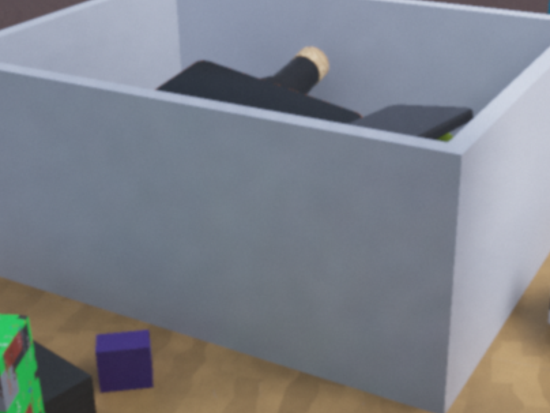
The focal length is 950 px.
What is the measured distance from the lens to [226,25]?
887mm

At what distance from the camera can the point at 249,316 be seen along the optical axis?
2.025 ft

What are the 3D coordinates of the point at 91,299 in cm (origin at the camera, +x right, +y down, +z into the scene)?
(-13.3, 6.7, 69.0)

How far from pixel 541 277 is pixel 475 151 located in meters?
0.233

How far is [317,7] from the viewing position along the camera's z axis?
83.1 centimetres

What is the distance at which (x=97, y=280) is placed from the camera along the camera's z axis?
0.679m

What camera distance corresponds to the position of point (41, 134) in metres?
0.649

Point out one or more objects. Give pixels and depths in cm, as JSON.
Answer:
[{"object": "block", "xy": [124, 361], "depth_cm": 59.0}]

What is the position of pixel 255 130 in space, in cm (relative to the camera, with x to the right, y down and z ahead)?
(-1.2, -4.5, 55.6)

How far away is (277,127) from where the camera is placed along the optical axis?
0.547 metres

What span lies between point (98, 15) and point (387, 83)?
0.255 meters

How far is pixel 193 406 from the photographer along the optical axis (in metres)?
0.583

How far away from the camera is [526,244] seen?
67.0cm

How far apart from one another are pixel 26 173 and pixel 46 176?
19 mm
